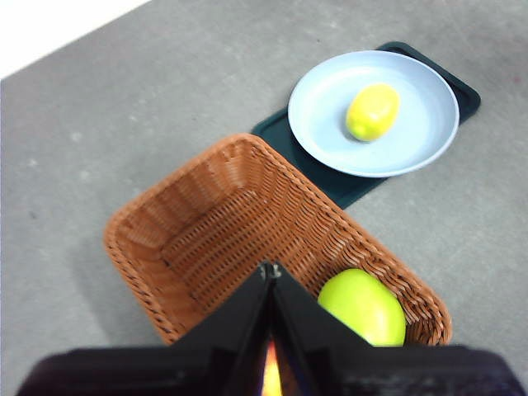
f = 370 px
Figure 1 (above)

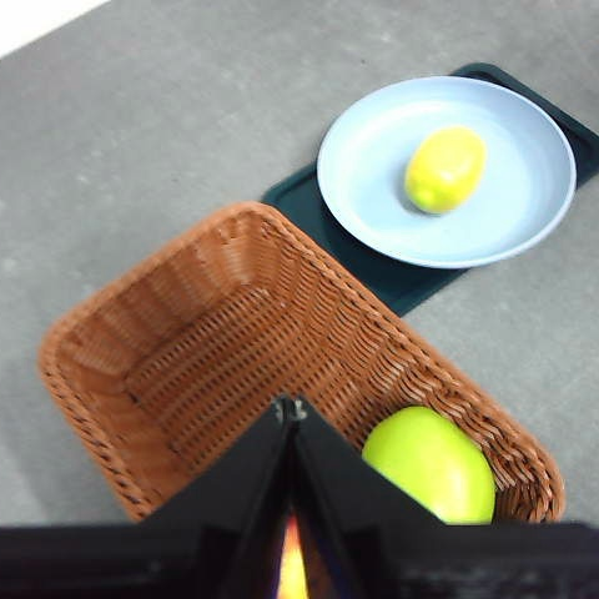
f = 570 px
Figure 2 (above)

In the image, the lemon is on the right.
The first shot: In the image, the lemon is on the right.
